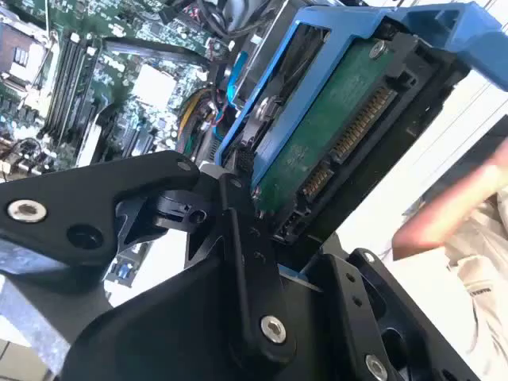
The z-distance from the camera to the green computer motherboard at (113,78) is 40.1 centimeters.
